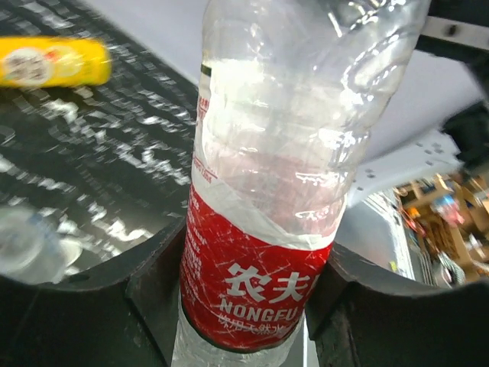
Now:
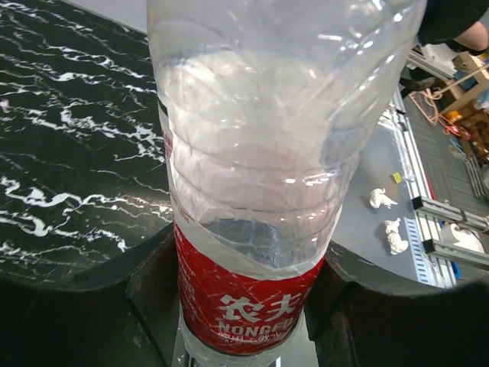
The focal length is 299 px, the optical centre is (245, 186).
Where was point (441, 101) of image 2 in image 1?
[405, 197]
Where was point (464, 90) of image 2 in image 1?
[423, 192]
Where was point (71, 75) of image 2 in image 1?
[152, 120]
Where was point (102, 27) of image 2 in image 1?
[180, 83]
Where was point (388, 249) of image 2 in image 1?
hidden
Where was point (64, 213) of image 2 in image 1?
hidden
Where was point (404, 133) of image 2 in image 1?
[397, 227]
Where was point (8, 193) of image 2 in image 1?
[91, 221]
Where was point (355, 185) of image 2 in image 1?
hidden
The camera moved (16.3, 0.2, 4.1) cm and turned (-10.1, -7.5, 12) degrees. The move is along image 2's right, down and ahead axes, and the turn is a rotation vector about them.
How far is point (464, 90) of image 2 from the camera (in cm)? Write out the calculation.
Match in image 1: (423, 192)
Lens distortion: small
Without the rotation = (423, 192) rotated by (10.1, 7.5, -12) degrees = (477, 91)
Parallax in x = 477 - 464 = 13 px
Pixels from centre = 477 - 245 = 232 px
Depth = (focal length · move right - pixels from centre · move ahead) / parallax = (299 · 16.3 - 232 · 4.1) / 13 = (4873.7 - 951.2) / 13 = 3922.5 / 13 = 301.7 cm
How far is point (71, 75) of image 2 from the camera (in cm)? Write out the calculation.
Match in image 1: (152, 120)
Lens distortion: small
Without the rotation = (152, 120) rotated by (10.1, 7.5, -12) degrees = (173, 83)
Parallax in x = 173 - 71 = 102 px
Pixels from centre = 173 - 245 = -72 px
Depth = (focal length · move right - pixels from centre · move ahead) / parallax = (299 · 16.3 - (-72) · 4.1) / 102 = (4873.7 - (-295.2)) / 102 = 5168.9 / 102 = 50.7 cm
